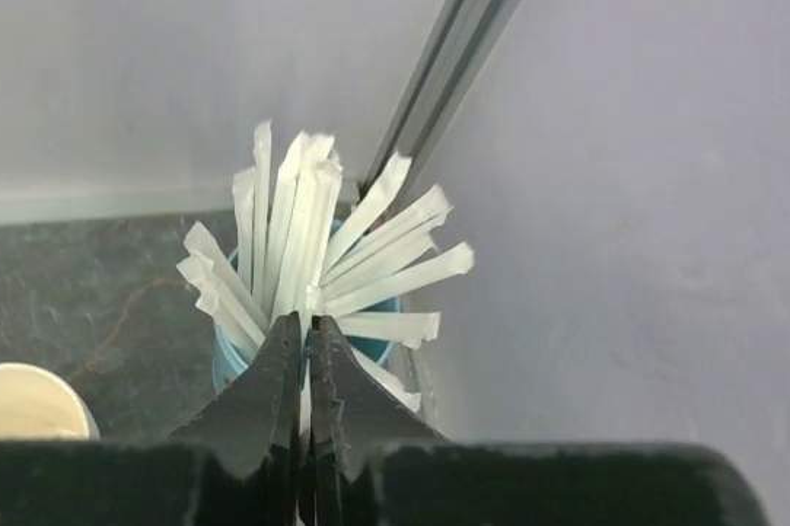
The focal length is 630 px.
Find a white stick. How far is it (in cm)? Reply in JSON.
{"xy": [378, 197], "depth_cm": 34.7}
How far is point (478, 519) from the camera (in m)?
0.031
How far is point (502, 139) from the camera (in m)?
0.392
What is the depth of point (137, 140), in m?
0.479
